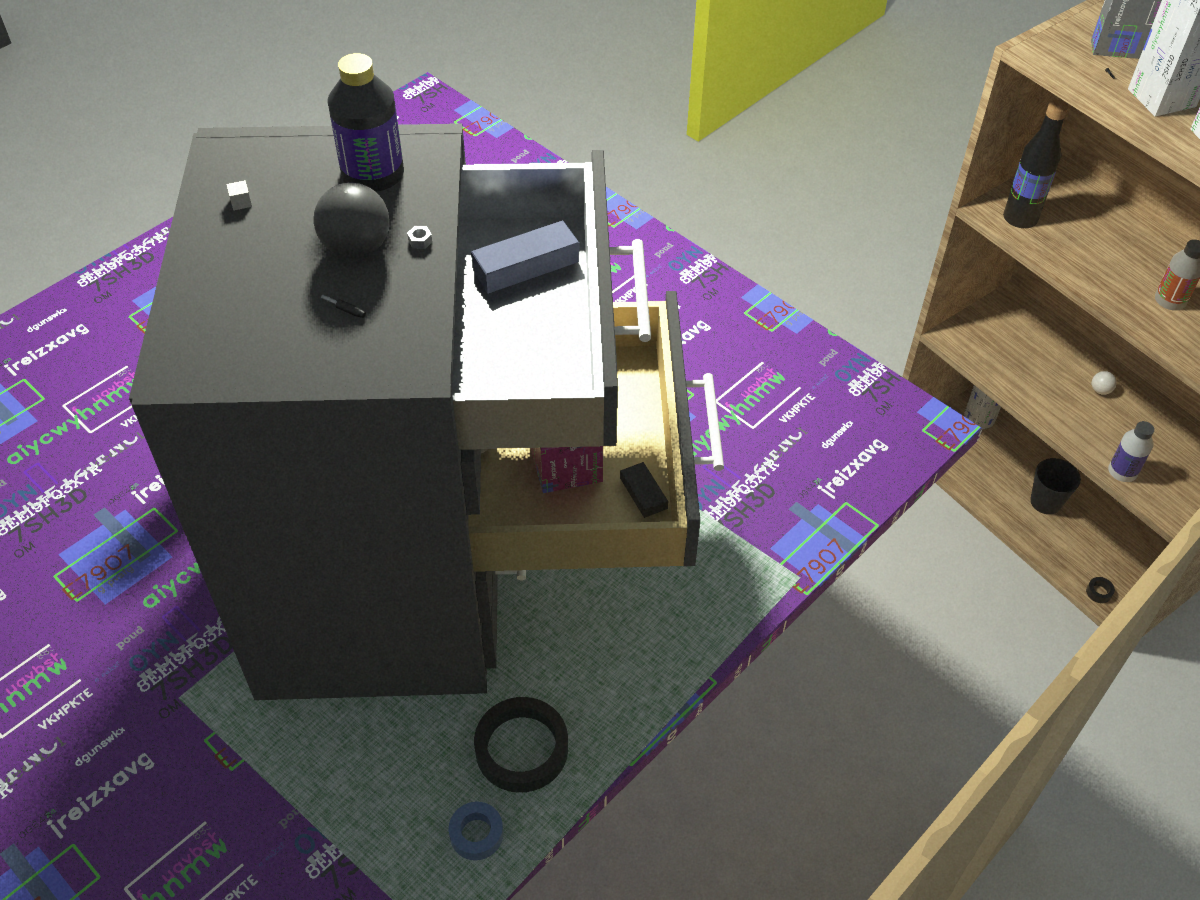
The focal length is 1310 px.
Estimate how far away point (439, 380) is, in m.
1.10
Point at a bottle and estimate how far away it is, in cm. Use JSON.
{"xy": [365, 126], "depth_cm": 119.1}
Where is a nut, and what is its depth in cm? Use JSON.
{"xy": [419, 241], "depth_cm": 119.4}
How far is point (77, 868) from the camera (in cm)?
136.3
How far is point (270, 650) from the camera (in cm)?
140.0
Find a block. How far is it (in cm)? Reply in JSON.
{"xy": [239, 195], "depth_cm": 122.2}
